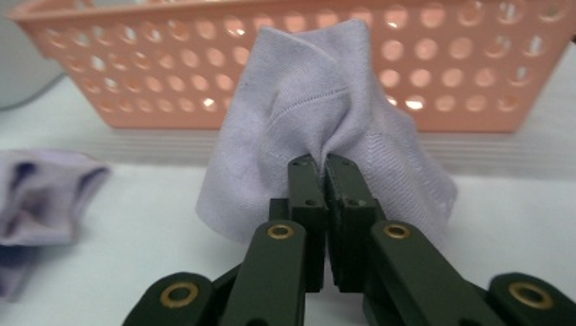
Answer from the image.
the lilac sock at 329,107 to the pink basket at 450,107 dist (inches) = 3.7
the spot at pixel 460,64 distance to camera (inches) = 5.7
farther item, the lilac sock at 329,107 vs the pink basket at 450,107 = pink basket
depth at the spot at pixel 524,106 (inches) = 6.1
